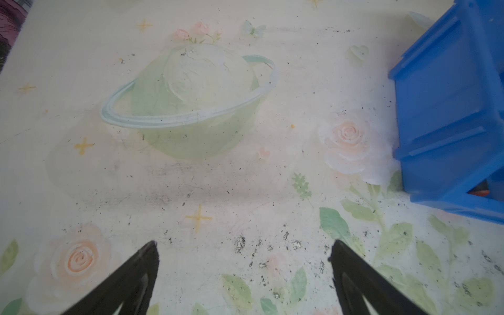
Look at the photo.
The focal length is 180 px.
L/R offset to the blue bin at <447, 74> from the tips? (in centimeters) 24.3 right
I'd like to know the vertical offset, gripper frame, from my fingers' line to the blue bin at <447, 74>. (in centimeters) 7.0 up
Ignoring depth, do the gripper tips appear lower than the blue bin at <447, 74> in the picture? yes
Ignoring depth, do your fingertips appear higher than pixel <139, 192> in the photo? no
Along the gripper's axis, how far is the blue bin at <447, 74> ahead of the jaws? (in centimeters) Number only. 16.4
